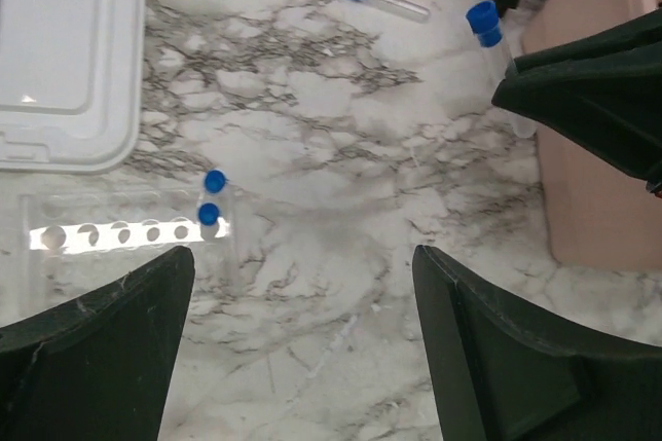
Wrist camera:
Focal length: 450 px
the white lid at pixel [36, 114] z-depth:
30.2 centimeters
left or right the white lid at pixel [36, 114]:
Left
